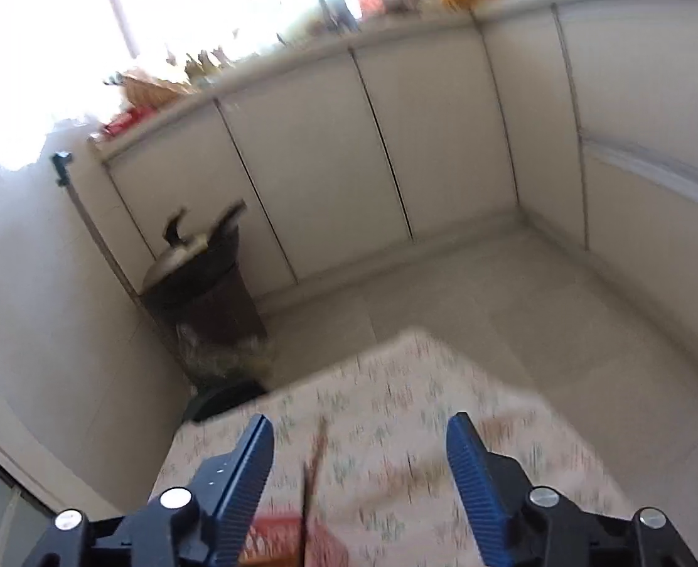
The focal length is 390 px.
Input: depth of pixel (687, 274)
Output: about 53.2 centimetres
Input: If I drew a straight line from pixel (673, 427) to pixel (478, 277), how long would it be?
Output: about 70.8 centimetres
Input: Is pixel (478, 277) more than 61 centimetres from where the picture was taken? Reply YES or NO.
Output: YES
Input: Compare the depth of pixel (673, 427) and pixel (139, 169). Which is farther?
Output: pixel (139, 169)
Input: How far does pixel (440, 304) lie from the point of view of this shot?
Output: about 105.6 centimetres
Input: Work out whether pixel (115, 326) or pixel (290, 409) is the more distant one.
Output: pixel (115, 326)
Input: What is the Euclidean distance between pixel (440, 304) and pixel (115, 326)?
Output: about 86.1 centimetres
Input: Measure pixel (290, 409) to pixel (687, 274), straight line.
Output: about 76.1 centimetres
